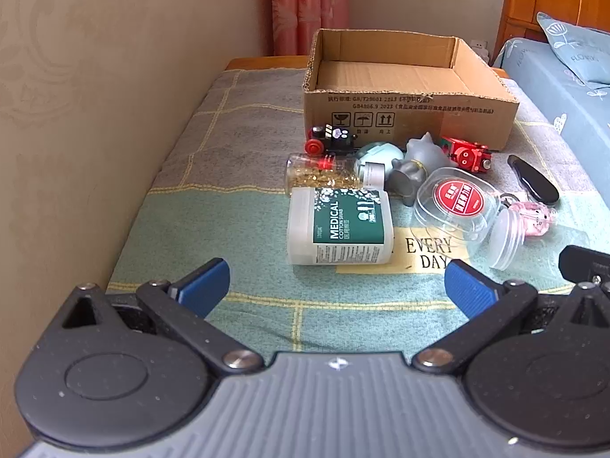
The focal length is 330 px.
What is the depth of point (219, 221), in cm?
30.8
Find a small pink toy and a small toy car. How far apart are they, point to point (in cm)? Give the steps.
Small pink toy: pixel (537, 217), depth ≈ 28.1 cm
Small toy car: pixel (325, 138), depth ≈ 32.6 cm
Offset across the image ≈ 22.2 cm
Depth offset = 32.6 - 28.1 = 4.5 cm
Total distance = √(offset across the image² + depth offset²) = √(22.2² + 4.5²) = 22.7 cm
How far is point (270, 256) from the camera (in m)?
0.28
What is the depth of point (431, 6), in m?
1.32
